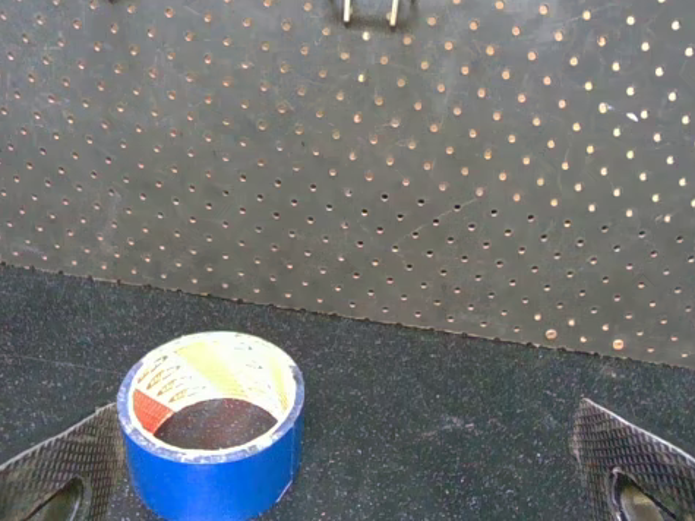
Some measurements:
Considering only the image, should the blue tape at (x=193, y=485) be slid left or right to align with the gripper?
Right

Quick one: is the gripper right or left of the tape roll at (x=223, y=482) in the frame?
Right

